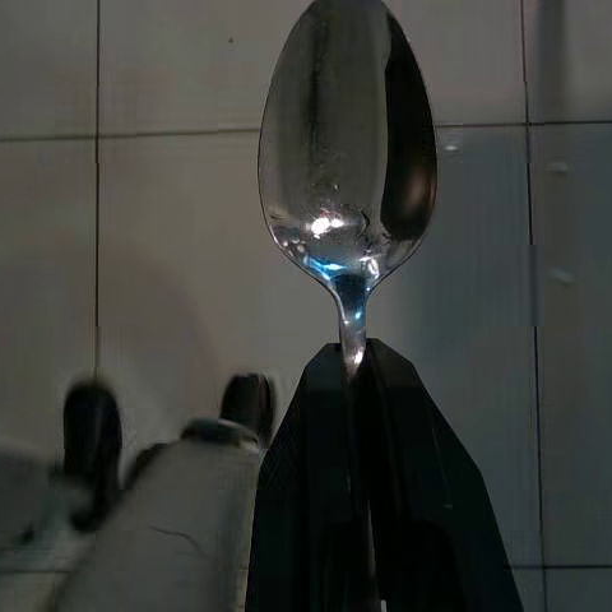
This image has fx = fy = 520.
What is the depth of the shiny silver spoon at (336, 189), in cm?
11.6
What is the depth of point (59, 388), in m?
0.664
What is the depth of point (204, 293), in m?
0.673
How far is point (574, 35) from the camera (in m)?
0.691
